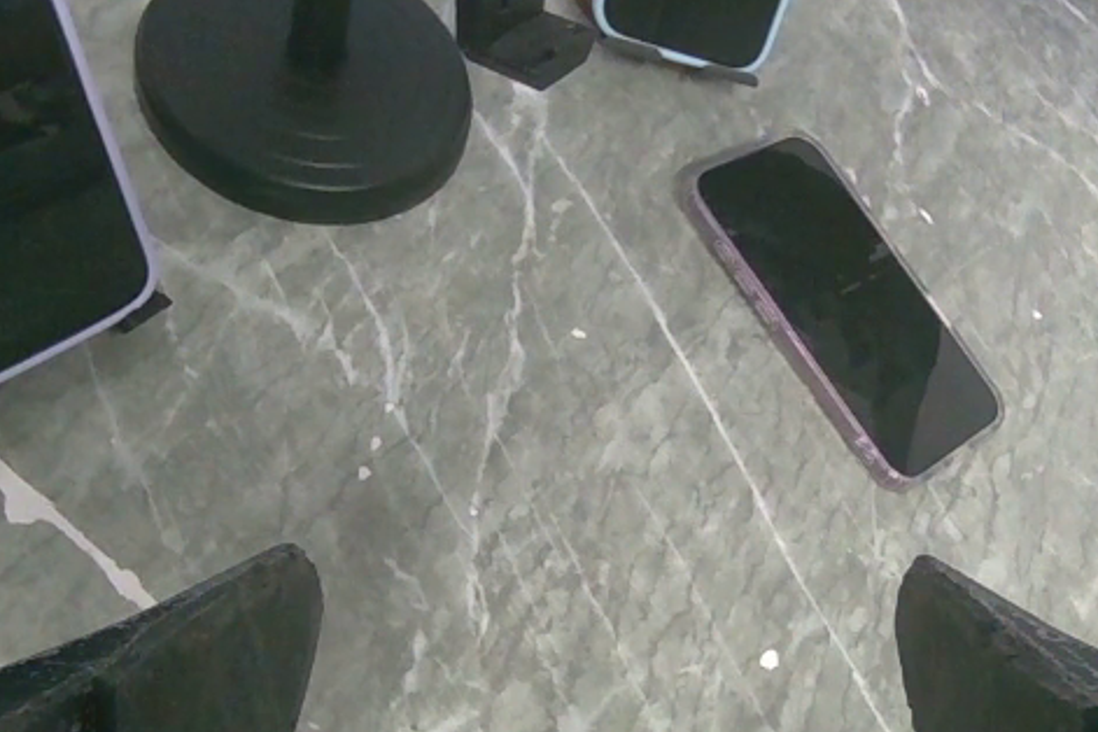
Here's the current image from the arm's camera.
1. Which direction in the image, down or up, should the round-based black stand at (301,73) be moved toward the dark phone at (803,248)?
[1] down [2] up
[1] down
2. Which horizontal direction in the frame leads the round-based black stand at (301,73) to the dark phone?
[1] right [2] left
[1] right
